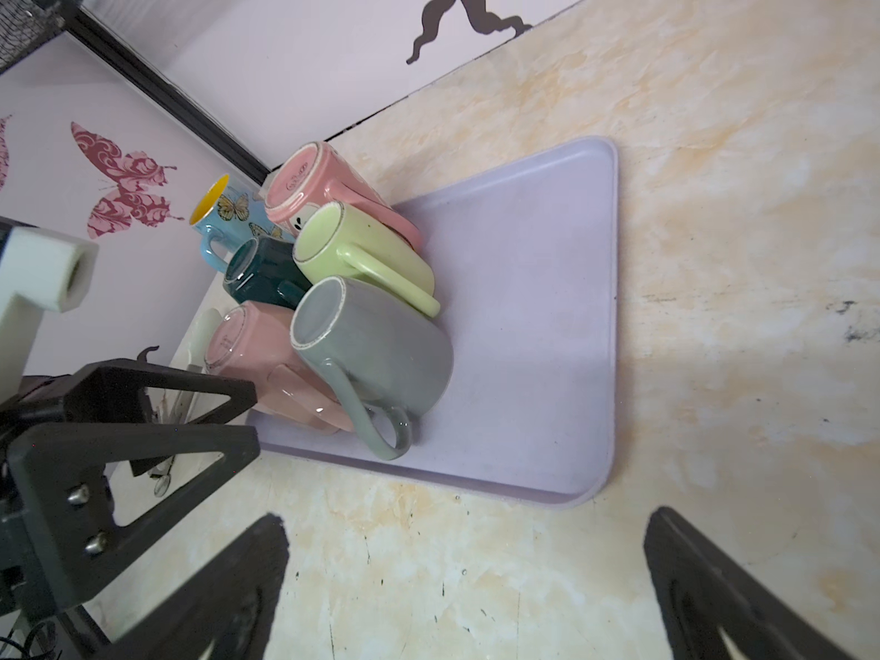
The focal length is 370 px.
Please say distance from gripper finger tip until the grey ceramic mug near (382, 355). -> 17.0 centimeters
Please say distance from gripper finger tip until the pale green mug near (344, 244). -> 23.7 centimeters
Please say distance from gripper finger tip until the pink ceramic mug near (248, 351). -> 24.0 centimeters
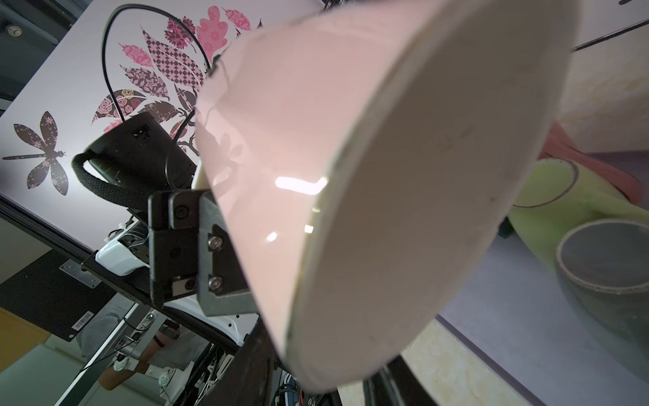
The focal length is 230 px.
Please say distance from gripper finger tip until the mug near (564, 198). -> 23.8 centimeters
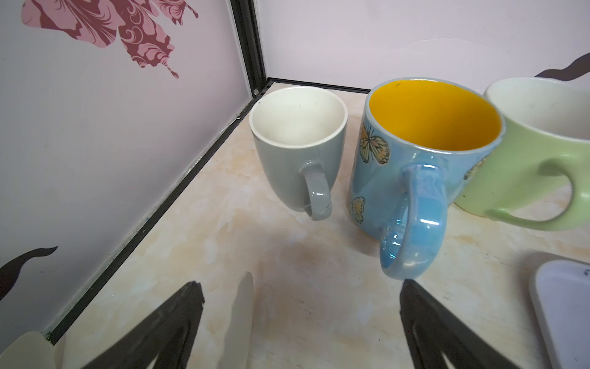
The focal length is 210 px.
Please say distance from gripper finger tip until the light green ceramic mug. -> 18.2 centimeters
